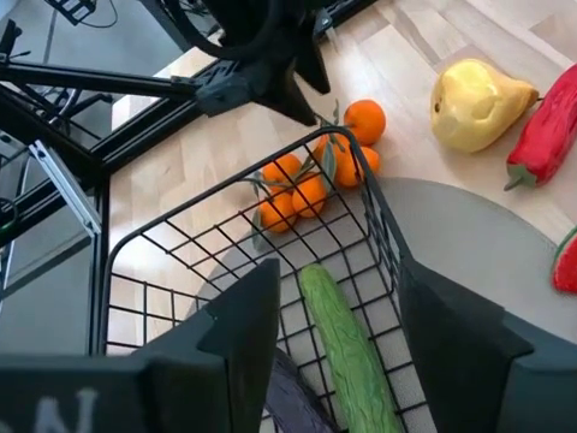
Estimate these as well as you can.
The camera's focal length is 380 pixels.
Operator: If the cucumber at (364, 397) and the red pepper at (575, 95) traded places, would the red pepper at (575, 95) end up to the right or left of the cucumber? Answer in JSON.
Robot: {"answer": "left"}
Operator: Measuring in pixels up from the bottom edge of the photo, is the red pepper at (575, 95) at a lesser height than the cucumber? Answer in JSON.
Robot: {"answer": "no"}
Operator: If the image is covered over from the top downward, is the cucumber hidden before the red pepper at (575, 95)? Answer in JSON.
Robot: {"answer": "no"}
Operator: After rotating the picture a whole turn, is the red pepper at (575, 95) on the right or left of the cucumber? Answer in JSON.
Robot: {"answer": "right"}
